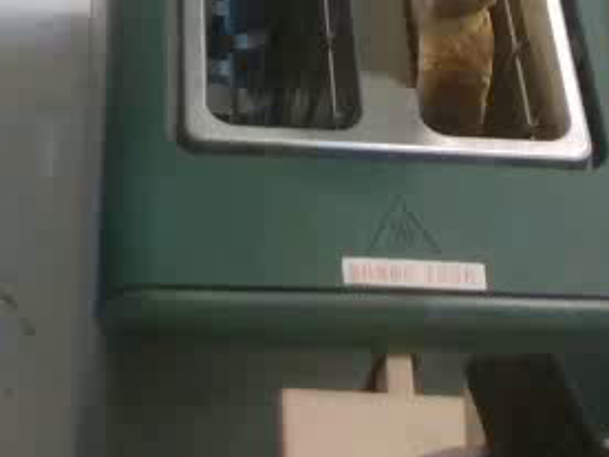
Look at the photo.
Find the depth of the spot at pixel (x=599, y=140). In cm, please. Approximately 31.5 centimetres.
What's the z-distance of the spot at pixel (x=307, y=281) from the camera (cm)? It's 27.4 centimetres away.
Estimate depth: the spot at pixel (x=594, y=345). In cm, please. Roughly 28.9 centimetres from the viewpoint.
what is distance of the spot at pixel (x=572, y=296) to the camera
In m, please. 0.285 metres from the camera.
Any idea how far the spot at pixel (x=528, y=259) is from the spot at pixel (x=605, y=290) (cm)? Best guess: 1.7 centimetres.
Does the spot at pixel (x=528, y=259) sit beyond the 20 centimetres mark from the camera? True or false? true
